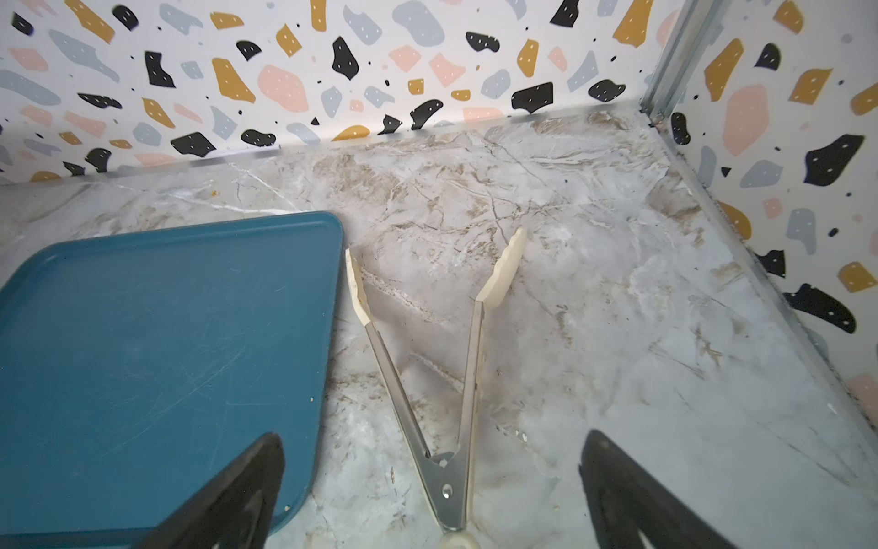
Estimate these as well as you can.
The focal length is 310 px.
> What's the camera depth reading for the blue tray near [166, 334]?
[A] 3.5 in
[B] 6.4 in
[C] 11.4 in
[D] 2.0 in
[C] 11.4 in
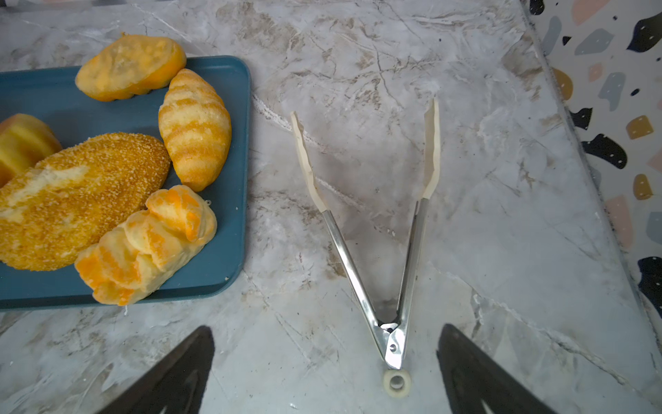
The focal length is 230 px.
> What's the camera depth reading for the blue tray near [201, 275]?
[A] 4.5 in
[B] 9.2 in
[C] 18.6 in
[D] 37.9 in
[B] 9.2 in
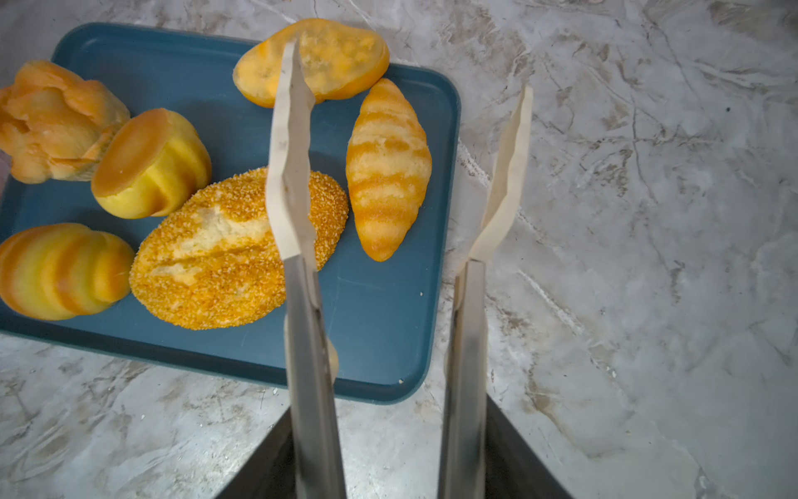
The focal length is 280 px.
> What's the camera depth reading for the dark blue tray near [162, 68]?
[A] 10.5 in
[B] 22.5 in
[A] 10.5 in
